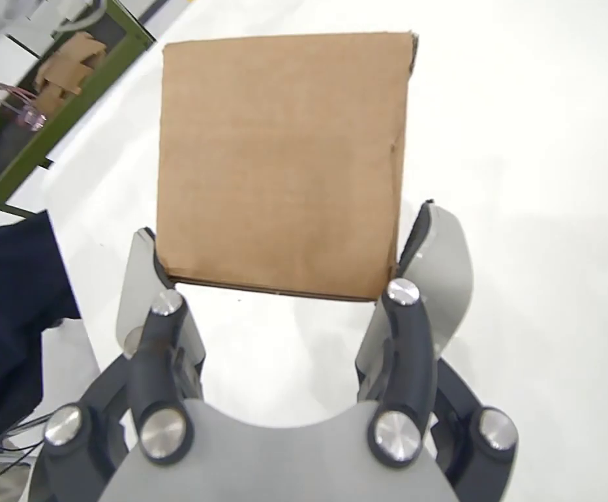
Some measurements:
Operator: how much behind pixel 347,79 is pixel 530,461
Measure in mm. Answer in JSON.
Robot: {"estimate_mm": 112}
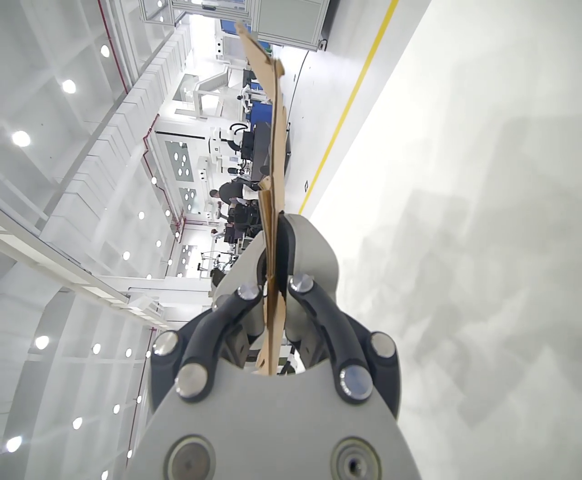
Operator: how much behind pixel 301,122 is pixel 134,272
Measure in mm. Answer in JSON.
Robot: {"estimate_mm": 2756}
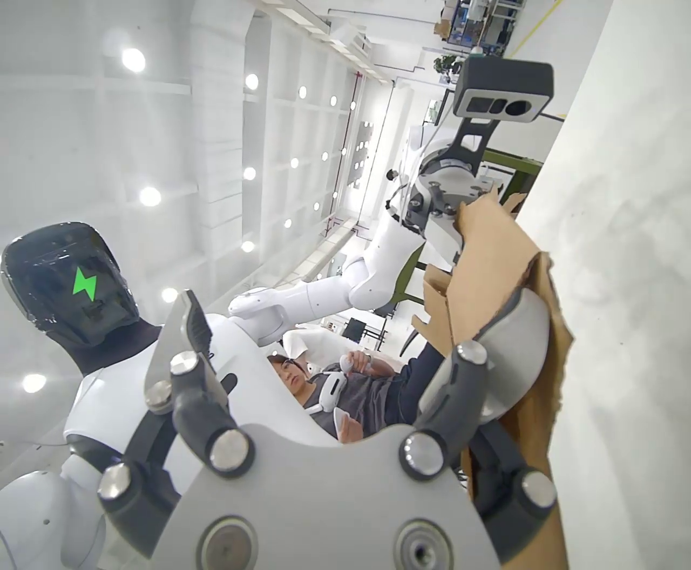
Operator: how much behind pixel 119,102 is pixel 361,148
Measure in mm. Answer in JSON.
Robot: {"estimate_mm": 4044}
